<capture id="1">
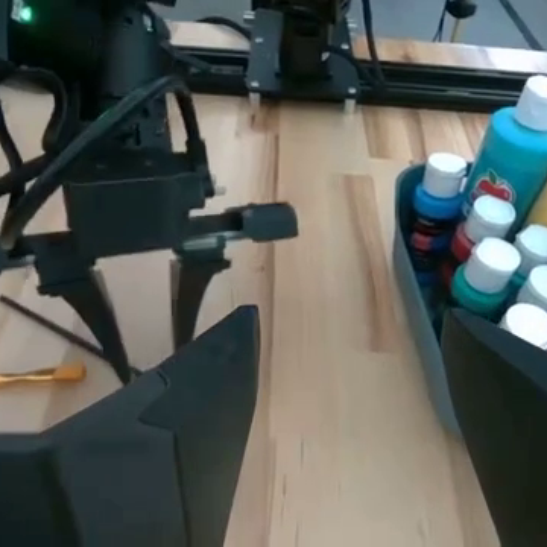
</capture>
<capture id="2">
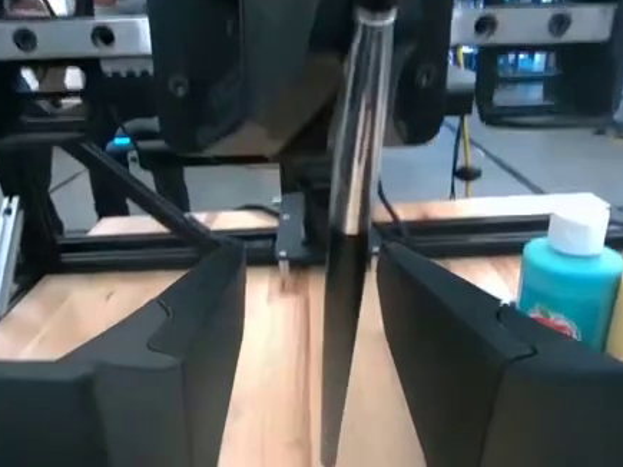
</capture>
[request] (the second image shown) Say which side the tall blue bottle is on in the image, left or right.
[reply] right
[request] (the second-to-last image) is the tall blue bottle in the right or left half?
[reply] right
